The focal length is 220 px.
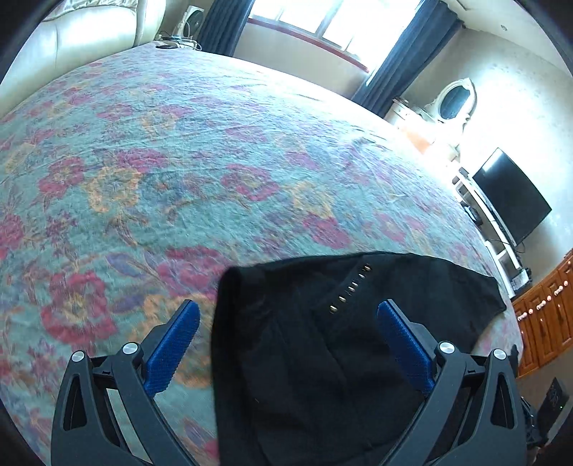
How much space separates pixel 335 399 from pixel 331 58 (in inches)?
127.56

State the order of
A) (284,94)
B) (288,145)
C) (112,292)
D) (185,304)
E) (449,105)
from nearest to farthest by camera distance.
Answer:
(185,304) < (112,292) < (288,145) < (284,94) < (449,105)

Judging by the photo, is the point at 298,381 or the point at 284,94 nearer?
the point at 298,381

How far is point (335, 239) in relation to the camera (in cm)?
26.6

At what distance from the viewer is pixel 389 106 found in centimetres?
243.4

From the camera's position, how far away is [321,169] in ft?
1.209

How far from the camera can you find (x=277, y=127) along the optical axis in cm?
41.1

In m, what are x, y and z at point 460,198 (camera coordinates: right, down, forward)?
(1.635, -0.391, 1.566)

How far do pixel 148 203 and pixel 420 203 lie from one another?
1.996ft

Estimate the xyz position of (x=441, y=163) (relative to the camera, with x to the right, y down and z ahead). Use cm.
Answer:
(163.2, -81.5, 180.0)

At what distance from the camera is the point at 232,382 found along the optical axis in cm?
12.5

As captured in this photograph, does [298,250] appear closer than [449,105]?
Yes

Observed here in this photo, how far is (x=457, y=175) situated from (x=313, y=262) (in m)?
2.330

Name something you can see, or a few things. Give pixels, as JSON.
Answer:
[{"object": "television", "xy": [511, 200]}, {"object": "white vanity mirror", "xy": [455, 96]}, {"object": "wooden cabinet", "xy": [547, 322]}]

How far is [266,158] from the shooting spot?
31.9cm

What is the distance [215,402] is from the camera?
0.112m

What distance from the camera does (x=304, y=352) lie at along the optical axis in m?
0.157

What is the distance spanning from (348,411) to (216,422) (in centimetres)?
10.5
